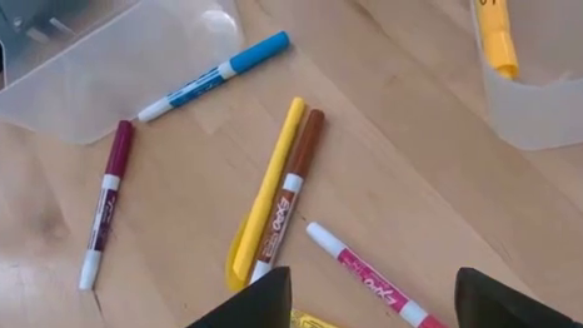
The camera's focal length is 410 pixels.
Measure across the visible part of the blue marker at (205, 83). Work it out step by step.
Real span ≈ 13.4 cm
Opposite edges: (141, 121), (287, 37)
Span in pixels = √((287 − 141)² + (121 − 37)²) = 168 px
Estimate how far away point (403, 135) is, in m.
0.25
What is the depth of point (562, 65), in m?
0.23
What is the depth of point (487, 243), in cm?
22.4
